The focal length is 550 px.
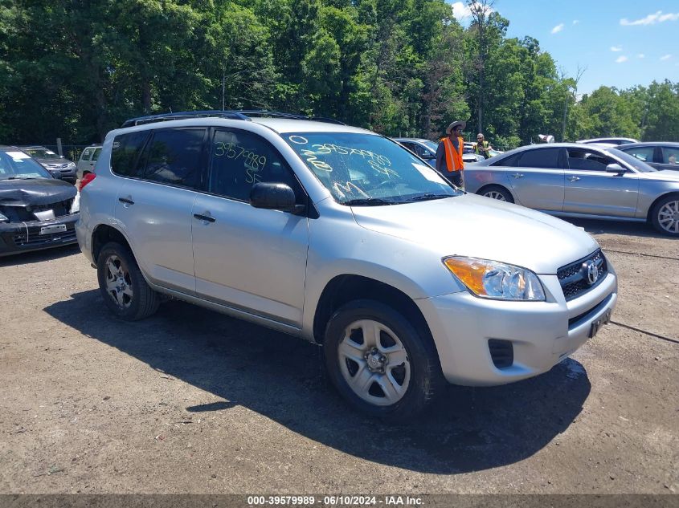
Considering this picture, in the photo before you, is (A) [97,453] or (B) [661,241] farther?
(B) [661,241]

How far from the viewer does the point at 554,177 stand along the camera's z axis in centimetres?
974

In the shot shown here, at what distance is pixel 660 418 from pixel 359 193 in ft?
7.86

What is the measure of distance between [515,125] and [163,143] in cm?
6231

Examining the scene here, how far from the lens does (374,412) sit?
3.36 meters

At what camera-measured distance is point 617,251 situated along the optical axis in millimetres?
7922

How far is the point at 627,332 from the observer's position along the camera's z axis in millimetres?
4844

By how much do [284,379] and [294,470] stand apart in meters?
1.14

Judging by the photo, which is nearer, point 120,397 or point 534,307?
point 534,307

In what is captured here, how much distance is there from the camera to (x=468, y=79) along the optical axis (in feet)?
191

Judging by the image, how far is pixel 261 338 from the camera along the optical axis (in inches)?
190

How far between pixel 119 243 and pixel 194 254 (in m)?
1.28

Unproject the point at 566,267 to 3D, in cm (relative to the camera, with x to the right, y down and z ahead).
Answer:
(137, 8, 331)

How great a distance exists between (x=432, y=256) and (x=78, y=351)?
10.3 feet

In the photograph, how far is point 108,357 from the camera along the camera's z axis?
440cm

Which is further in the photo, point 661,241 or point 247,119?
point 661,241

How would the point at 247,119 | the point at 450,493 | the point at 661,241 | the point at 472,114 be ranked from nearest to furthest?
the point at 450,493 → the point at 247,119 → the point at 661,241 → the point at 472,114

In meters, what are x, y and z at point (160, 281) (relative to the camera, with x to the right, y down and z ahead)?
(-1.55, 0.24, 4.74)

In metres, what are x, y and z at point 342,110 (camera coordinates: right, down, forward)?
(0.24, -10.64, 40.50)

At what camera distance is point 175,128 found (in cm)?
478

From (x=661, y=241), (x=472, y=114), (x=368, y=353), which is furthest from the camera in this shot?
(x=472, y=114)

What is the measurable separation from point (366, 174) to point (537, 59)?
243ft

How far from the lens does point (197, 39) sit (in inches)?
1233
